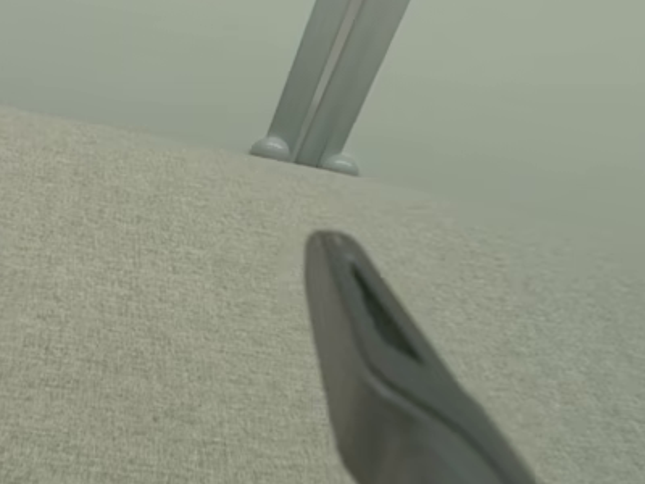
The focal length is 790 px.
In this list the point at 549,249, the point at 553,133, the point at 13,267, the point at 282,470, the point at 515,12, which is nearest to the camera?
the point at 282,470

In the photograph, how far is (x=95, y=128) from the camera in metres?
0.422

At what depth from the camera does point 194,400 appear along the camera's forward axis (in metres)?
0.271

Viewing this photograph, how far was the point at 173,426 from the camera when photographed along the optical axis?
0.847 ft

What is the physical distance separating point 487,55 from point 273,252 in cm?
47.0

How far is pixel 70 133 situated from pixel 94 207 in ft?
0.274

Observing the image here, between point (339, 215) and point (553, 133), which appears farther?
point (553, 133)

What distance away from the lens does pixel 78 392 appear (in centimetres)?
25.2

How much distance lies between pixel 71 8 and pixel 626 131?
0.543 meters

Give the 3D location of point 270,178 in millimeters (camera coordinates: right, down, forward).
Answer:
(-29, -35, 434)

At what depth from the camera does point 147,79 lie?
716 millimetres

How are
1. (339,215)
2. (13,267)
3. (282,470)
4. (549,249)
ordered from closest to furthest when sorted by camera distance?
(282,470) < (13,267) < (339,215) < (549,249)

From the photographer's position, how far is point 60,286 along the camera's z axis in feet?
0.952

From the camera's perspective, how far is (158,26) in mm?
688

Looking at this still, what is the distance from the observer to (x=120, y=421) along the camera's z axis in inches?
9.85

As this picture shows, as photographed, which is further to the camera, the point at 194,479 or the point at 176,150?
the point at 176,150

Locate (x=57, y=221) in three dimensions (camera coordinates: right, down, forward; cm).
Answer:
(-11.2, -0.9, 32.3)

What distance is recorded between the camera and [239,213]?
387 mm

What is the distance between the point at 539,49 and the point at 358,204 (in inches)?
15.76

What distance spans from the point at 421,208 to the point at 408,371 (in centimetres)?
38.6

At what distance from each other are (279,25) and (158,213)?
402 millimetres

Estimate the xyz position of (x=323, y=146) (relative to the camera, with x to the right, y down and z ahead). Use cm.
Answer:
(-0.1, -9.6, 79.6)

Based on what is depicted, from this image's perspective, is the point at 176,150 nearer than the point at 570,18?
Yes
